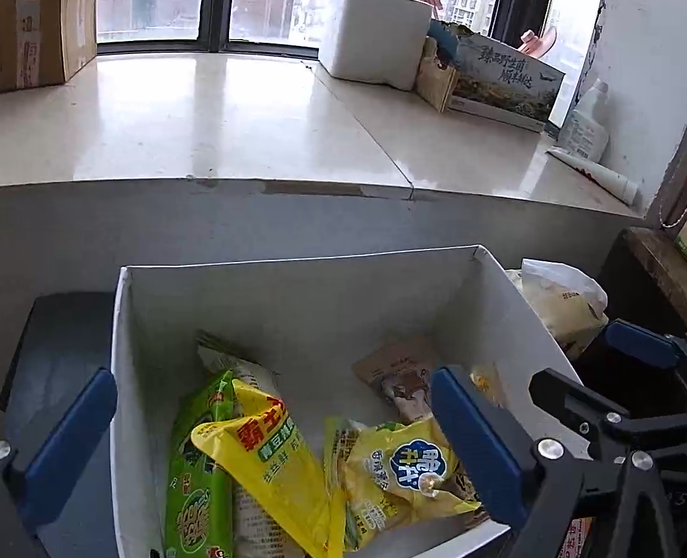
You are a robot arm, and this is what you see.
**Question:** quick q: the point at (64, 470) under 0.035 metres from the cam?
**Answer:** no

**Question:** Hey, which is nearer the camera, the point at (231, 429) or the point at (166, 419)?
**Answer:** the point at (231, 429)

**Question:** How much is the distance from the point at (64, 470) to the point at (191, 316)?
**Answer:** 0.195 metres

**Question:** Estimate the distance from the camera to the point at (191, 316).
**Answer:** 0.252 metres

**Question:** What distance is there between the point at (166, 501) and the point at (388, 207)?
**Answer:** 0.313 metres

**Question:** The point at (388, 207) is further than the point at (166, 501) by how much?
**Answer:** 0.147 metres

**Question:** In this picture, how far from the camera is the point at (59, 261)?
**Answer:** 0.284 metres

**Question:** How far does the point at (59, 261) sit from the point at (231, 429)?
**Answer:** 0.256 metres

